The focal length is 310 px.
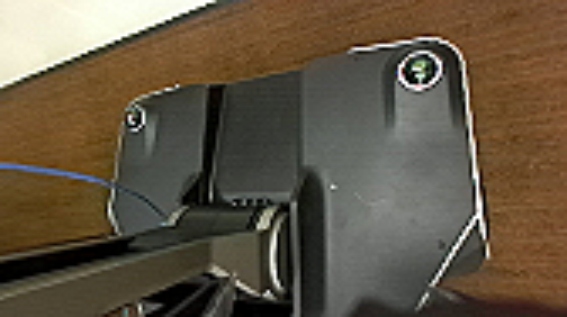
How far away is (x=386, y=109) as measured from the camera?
43.4 cm

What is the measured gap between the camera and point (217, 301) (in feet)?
0.39

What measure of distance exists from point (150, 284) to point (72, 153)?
1.09 m

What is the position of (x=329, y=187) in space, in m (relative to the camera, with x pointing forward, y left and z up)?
(0.444, -0.067, -0.042)

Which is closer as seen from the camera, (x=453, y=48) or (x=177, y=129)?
(x=453, y=48)

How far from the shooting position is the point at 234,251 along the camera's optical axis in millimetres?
336

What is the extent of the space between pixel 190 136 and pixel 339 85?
11.37 inches

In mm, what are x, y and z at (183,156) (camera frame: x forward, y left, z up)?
(570, 184, 3)

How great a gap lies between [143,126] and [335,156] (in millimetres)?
409

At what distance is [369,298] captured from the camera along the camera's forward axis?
39.8cm

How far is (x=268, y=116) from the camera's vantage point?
560 millimetres

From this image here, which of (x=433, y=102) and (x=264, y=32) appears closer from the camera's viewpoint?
(x=433, y=102)

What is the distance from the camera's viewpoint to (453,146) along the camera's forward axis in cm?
39.4

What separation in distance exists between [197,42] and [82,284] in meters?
0.82

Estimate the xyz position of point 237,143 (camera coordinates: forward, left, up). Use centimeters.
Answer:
(57.0, 8.4, 2.8)

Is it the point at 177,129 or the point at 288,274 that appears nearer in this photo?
the point at 288,274

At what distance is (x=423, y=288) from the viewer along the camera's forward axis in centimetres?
37.6

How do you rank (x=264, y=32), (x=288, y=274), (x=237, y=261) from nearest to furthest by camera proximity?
(x=237, y=261) → (x=288, y=274) → (x=264, y=32)

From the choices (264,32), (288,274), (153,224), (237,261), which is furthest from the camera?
(264,32)

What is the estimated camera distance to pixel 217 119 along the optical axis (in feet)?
1.94

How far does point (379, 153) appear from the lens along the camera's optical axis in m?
0.43

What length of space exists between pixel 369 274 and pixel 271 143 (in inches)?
10.35

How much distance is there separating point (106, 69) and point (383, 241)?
3.521 ft
